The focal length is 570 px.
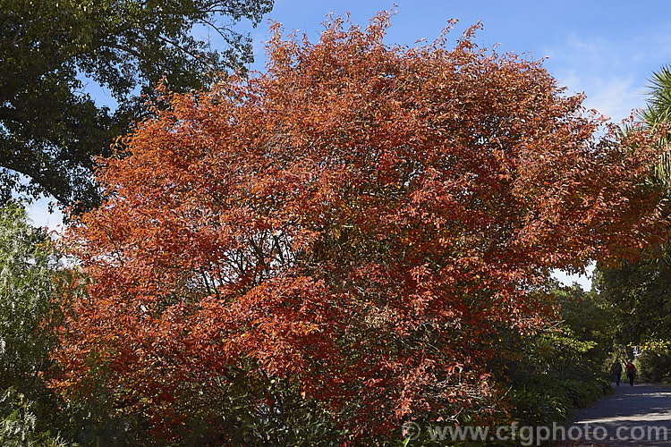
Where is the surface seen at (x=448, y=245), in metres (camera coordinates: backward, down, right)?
(-8.13, 0.31, 1.61)

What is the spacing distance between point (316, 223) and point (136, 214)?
2382 millimetres

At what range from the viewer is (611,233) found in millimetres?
8266

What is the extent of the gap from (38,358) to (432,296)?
4.75m

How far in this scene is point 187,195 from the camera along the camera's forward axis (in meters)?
7.61

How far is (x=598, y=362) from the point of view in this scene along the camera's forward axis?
31.2 metres

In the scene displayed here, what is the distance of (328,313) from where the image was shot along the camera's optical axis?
7090mm

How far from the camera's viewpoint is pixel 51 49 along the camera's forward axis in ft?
48.9

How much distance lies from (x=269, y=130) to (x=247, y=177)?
1.00m

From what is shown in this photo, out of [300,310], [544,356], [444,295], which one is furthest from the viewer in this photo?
[544,356]

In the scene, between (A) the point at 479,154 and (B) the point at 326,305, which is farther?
(A) the point at 479,154

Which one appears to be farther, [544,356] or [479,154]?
[544,356]

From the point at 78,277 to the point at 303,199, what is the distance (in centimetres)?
328

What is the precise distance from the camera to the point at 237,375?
839 cm

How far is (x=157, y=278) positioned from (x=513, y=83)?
19.7 feet

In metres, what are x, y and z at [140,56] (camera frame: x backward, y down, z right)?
(-16.92, -4.93, -5.77)

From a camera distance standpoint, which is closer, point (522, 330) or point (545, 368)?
point (522, 330)

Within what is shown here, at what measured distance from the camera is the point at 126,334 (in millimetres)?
7344

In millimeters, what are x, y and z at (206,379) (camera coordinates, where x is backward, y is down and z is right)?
(-7863, 2142, -1774)

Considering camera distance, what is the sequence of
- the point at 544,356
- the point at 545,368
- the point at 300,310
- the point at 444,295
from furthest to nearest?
the point at 545,368 → the point at 544,356 → the point at 444,295 → the point at 300,310

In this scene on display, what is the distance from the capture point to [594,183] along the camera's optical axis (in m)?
8.02

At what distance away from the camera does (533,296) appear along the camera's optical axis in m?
8.71

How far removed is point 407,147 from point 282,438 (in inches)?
184
